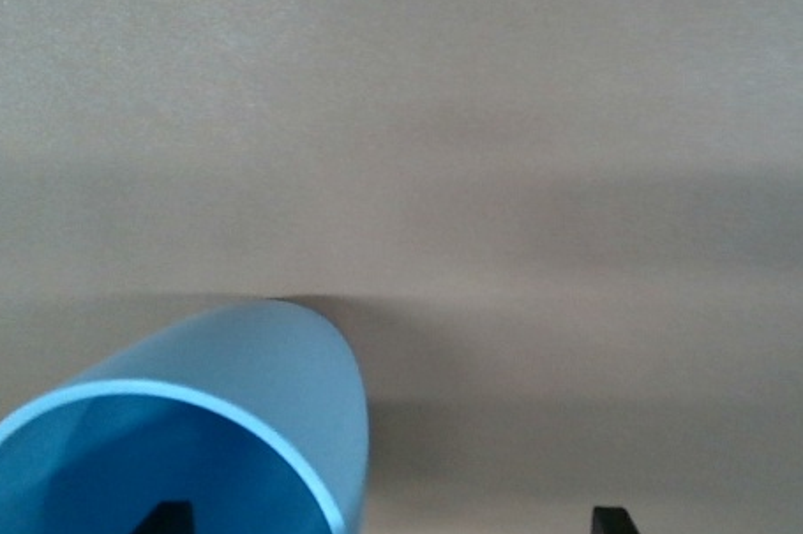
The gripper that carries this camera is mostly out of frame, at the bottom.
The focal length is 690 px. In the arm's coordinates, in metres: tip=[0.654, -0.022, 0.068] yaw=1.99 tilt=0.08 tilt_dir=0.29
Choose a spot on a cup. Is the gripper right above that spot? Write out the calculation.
Cup: pixel (274, 392)
Where the gripper would land: (412, 405)
Offset right in the image ≈ -0.024 m
Offset up in the image ≈ 0.040 m
Image right, in the arm's axes = (cos(yaw), sin(yaw)) = (cos(1.99), sin(1.99)) = (-0.407, 0.913)
Image up, in the arm's axes = (-sin(yaw), cos(yaw)) = (-0.913, -0.407)
Move = offset right * image right + offset up * image up = -0.024 * (-0.407, 0.913) + 0.040 * (-0.913, -0.407) = (-0.027, -0.038) m
Goal = tip + move = (0.654, -0.022) + (-0.027, -0.038) = (0.627, -0.060) m
Length of the move = sqrt((-0.027)^2 + (-0.038)^2) = 0.047 m
Lined up (within 0.02 m)? 0.047 >= 0.02, so no
